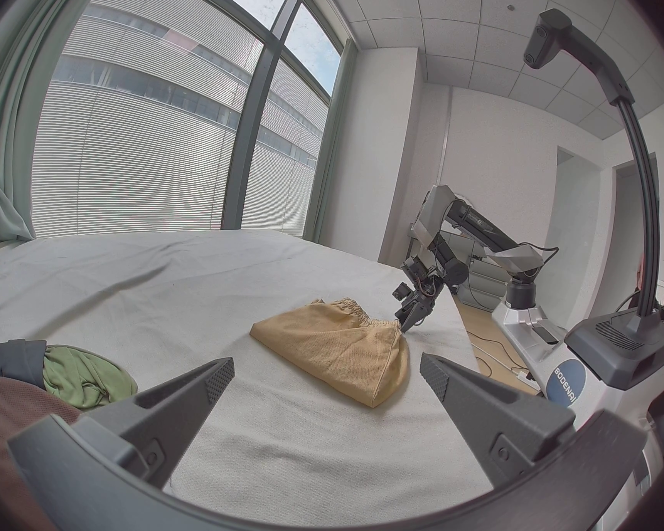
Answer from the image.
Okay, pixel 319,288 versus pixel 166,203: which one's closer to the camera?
pixel 319,288
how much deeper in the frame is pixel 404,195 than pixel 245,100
1358 mm
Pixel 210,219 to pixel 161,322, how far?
1230 mm
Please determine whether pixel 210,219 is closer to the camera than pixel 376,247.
yep
